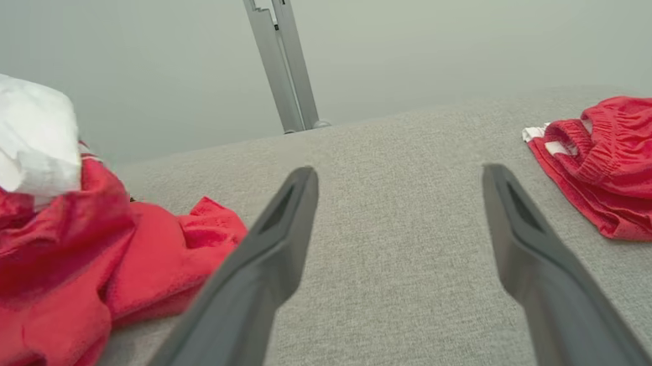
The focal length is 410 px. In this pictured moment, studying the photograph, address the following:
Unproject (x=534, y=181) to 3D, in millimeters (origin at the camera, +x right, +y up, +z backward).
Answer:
(163, 1, -307)

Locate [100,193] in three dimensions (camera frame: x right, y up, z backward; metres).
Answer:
(-0.127, -0.005, -0.255)

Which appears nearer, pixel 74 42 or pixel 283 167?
pixel 283 167

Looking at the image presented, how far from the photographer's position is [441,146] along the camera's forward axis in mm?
377

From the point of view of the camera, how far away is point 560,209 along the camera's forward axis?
10.94 inches

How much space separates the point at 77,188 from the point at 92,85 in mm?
555

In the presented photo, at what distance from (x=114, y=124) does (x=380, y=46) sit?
47.5cm

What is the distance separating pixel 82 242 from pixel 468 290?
0.22 metres

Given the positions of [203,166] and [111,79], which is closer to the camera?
[203,166]

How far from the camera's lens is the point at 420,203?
0.31m

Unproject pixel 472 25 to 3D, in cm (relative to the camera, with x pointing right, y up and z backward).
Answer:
(24.4, 26.5, -65.0)

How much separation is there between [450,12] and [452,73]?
0.10 m

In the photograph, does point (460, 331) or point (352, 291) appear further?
point (352, 291)

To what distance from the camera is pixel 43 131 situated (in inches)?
10.33

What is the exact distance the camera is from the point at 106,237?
10.49 inches

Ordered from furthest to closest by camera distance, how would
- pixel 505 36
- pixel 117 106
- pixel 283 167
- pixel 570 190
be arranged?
pixel 117 106 > pixel 505 36 > pixel 283 167 > pixel 570 190

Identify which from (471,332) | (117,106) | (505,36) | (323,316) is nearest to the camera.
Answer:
(471,332)

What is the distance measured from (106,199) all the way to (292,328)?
131 mm

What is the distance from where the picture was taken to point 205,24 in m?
0.67

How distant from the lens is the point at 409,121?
0.44 metres

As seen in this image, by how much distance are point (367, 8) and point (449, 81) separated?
190 mm

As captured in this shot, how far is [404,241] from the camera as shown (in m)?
0.28

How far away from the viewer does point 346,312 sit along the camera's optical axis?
0.25 meters
